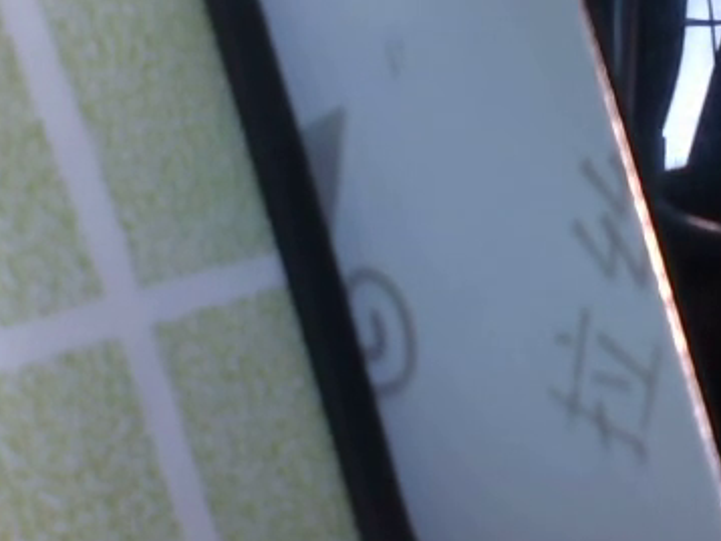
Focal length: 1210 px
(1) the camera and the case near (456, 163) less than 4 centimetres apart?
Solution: no
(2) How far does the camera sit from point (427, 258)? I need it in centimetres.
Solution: 8.1 centimetres
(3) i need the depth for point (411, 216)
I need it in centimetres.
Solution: 8.1 centimetres
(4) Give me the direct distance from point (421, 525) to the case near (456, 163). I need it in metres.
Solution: 0.031 metres
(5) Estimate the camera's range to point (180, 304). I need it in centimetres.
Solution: 9.3 centimetres
